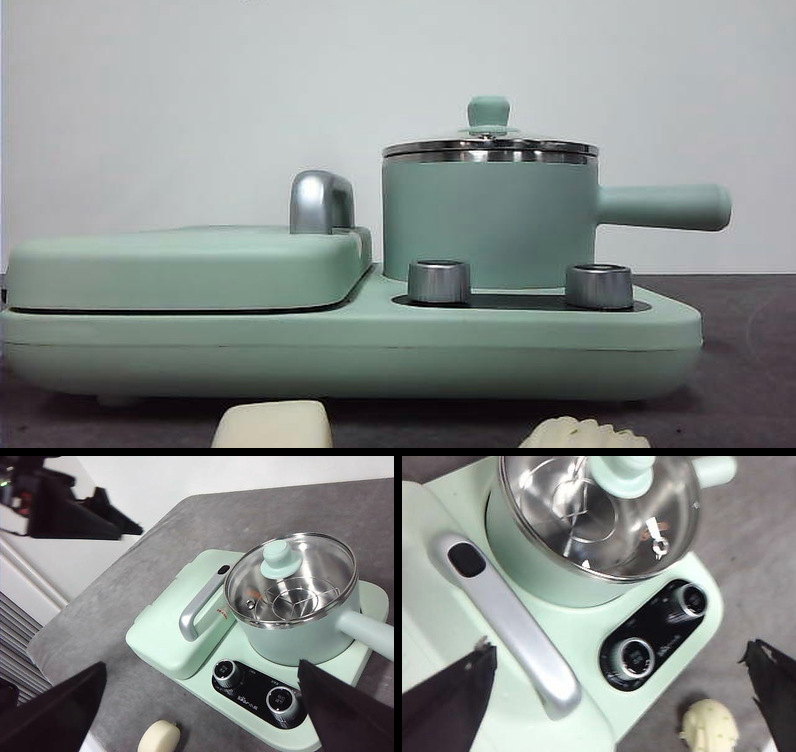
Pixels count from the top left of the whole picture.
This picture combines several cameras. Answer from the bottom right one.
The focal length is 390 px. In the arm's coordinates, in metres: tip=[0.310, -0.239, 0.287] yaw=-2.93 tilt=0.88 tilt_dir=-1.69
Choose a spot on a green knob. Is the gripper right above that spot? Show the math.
Green knob: at (627, 458)
Where the gripper would land: (533, 708)
Gap right in the picture: about 0.029 m
Gap up in the picture: about 0.141 m
Picture right, in the arm's axes = (cos(yaw), sin(yaw)) = (cos(-2.93), sin(-2.93)) = (-0.978, -0.210)
Picture up, in the arm's axes = (-sin(yaw), cos(yaw)) = (0.210, -0.978)
Move = gap right * picture right + gap up * picture up = 0.029 * (-0.978, -0.210) + 0.141 * (0.210, -0.978) = (0.001, -0.144) m
Goal = tip + move = (0.310, -0.239) + (0.001, -0.144) = (0.311, -0.383) m
Length of the move = sqrt(0.001^2 + (-0.144)^2) = 0.144 m
Lined up (within 0.02 m)? 0.144 >= 0.02, so no
